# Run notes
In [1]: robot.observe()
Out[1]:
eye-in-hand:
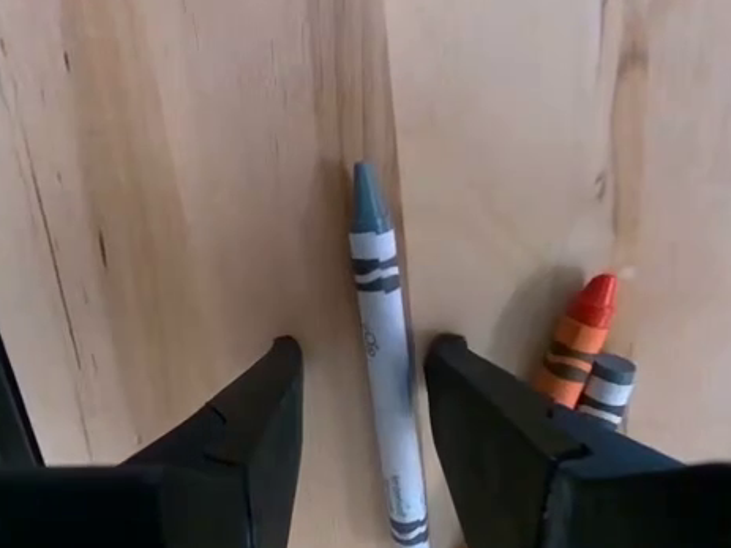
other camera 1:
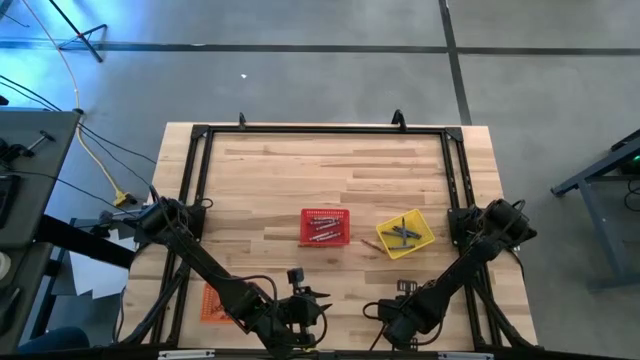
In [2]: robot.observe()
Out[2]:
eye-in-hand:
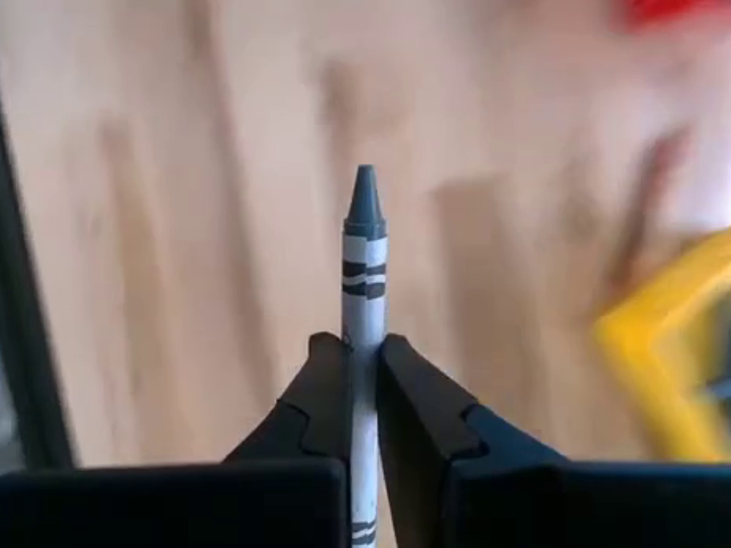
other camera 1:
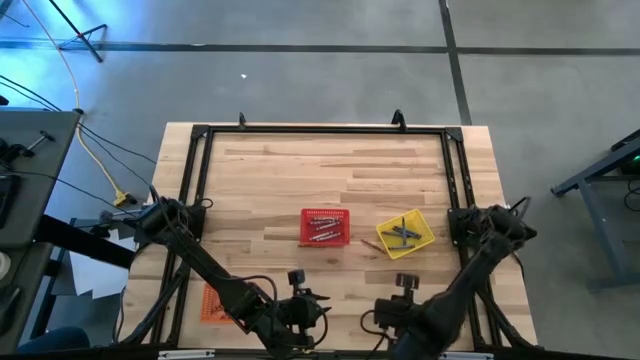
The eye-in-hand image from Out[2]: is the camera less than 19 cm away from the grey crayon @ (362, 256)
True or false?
true
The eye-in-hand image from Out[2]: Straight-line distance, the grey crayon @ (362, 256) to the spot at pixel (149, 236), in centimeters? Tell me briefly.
About 15.4 cm, straight-line.
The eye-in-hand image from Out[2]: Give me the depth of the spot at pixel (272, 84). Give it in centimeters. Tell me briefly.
22.5 cm.
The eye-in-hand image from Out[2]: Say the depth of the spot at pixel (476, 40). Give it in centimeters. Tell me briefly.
24.7 cm, roughly.
